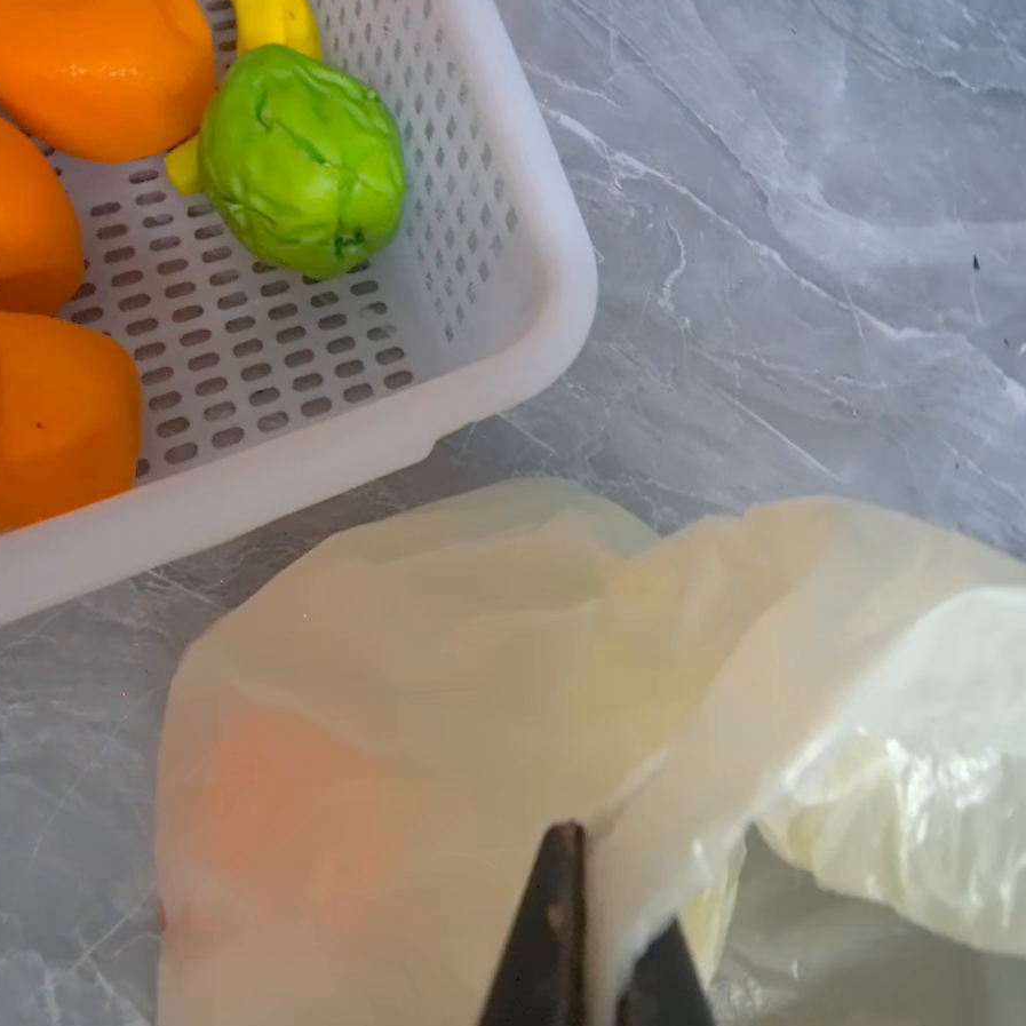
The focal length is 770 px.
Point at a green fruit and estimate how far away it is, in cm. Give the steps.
Pixel: (299, 145)
Opposite edges: (261, 257), (346, 75)
Size in pixels = sqrt((346 - 261)**2 + (257 - 75)**2) = 201 px
True size ~ 6.4 cm
Depth = focal length * true size / size in pixels = 770 * 6.4 / 201 = 24.5 cm
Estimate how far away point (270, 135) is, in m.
0.244
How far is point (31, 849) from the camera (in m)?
0.237
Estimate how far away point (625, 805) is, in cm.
9.4
